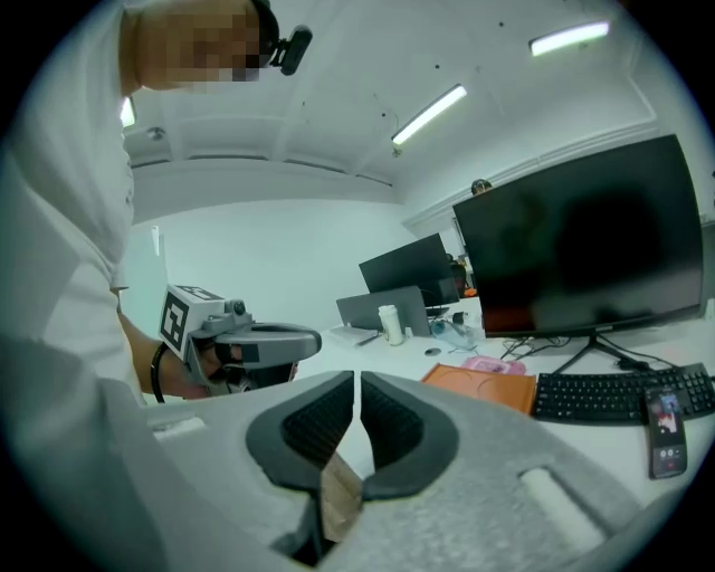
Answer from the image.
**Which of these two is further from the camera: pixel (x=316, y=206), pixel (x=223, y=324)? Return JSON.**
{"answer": "pixel (x=316, y=206)"}

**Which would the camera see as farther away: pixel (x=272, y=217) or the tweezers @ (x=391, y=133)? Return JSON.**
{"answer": null}

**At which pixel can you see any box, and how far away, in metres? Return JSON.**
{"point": [483, 384], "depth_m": 0.3}

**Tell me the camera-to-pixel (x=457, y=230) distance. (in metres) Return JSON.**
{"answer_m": 3.3}

